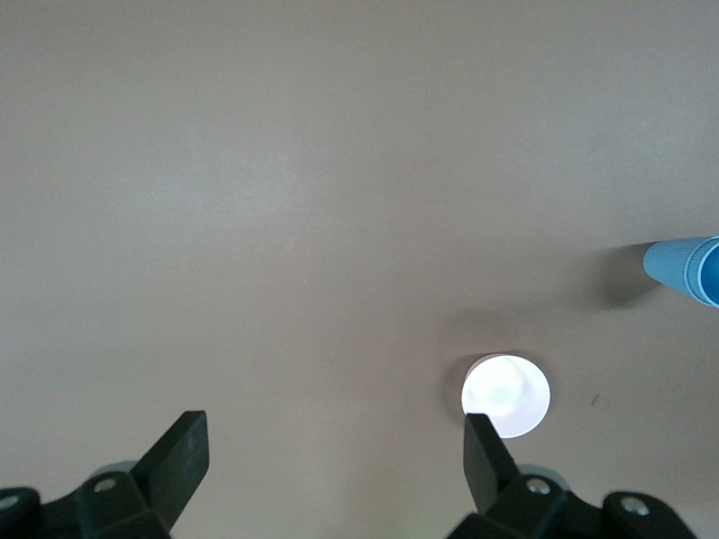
> How far is the spot at pixel x=351, y=28 from where the picture was taken? Reply in plain English.
In this image, the depth of the spot at pixel x=351, y=28 is roughly 57.3 cm.
> What's the camera depth reading for the spot at pixel x=98, y=99? Reply in plain English.
Measured from the camera, the spot at pixel x=98, y=99 is 60.5 cm away.
> Straight-line distance, the spot at pixel x=356, y=511 to the spot at pixel x=98, y=99? Reply in plain English.
Measured point to point, the spot at pixel x=356, y=511 and the spot at pixel x=98, y=99 are 71.5 cm apart.
> What's the depth to the spot at pixel x=90, y=271? Reply in plain English.
The spot at pixel x=90, y=271 lies at roughly 64.1 cm from the camera.
> How far would I have to move to get from the spot at pixel x=90, y=271 to the spot at pixel x=374, y=292 in a straight line? Reply in plain English.
As the crow flies, the spot at pixel x=90, y=271 to the spot at pixel x=374, y=292 is 42.2 cm.
> how far away is the spot at pixel x=121, y=367 from the spot at pixel x=249, y=476
Reply in plain English.
The direct distance between the spot at pixel x=249, y=476 and the spot at pixel x=121, y=367 works out to 25.8 cm.
